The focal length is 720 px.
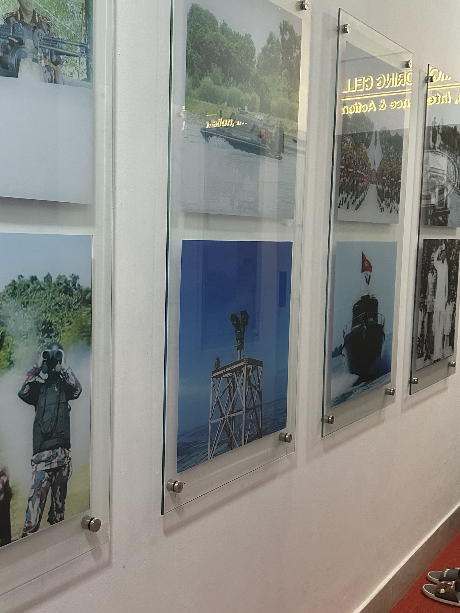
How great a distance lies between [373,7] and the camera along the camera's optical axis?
241cm

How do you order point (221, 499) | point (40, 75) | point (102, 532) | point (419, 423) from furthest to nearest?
point (419, 423), point (221, 499), point (102, 532), point (40, 75)

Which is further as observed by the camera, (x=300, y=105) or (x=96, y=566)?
(x=300, y=105)

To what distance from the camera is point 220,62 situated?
5.35 feet

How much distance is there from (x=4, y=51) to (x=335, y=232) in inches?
52.8

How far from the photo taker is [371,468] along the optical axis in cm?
268

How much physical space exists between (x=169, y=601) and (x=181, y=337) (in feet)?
2.00

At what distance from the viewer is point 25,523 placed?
4.01 feet

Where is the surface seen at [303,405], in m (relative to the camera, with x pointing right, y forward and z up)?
(0.22, 2.17, -0.29)

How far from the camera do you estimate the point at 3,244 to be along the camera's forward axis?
113cm

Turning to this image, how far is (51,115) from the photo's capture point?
47.4 inches

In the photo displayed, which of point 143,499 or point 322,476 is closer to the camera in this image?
point 143,499

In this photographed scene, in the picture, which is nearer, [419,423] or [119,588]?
[119,588]

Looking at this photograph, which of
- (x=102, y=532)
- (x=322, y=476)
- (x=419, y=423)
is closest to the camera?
(x=102, y=532)

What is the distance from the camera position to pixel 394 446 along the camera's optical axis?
2889mm

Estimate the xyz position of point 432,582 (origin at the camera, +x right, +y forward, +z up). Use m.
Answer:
(0.89, 3.26, -1.22)

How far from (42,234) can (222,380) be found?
2.25 ft

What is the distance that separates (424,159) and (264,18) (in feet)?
4.34

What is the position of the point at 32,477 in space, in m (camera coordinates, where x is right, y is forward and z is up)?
(-0.34, 1.23, -0.30)

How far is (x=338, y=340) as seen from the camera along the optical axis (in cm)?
233

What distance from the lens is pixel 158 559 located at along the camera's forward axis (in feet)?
5.23

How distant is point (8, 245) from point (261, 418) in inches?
38.3

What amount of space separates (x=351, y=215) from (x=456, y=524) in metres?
2.20
